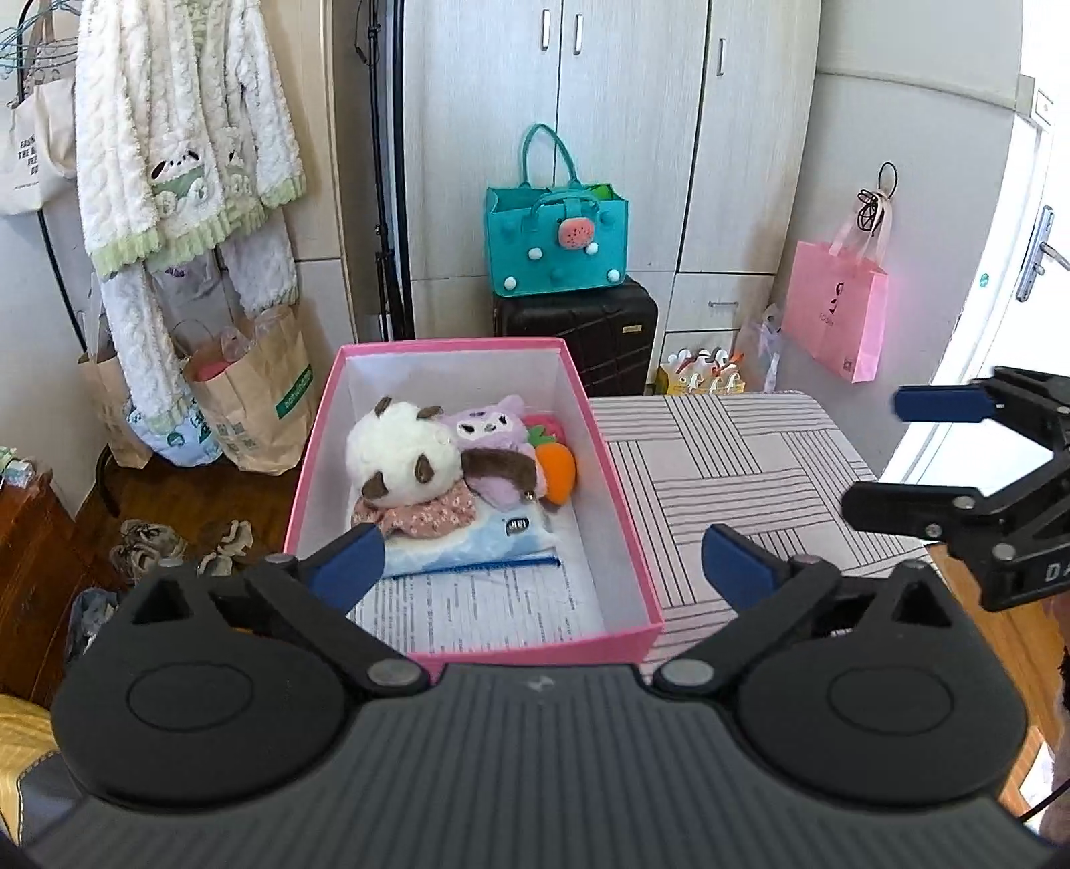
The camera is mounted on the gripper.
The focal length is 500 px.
In reality, the white plush at pixel 395,444 is 8 cm wide.
The vector from the white plush at pixel 395,444 to the purple plush at pixel 485,432 has a length of 9 cm.
Comparing the pink box with the white plush at pixel 395,444, the object at greater depth is the pink box.
